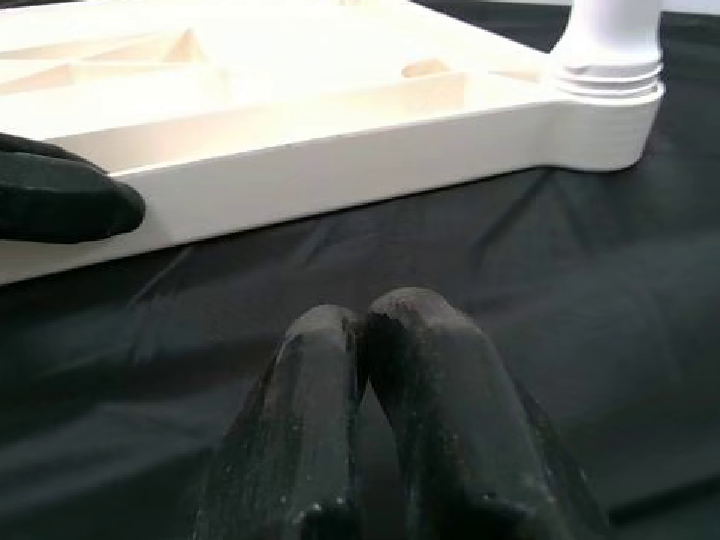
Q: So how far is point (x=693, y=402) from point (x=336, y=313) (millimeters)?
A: 137 millimeters
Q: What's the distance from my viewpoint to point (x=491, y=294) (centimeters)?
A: 21.4 centimeters
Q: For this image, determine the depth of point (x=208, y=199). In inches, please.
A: 8.9 inches
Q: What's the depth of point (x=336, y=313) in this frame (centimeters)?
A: 9.2 centimeters
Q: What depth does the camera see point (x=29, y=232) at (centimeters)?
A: 17.8 centimeters
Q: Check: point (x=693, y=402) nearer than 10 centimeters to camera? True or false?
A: False
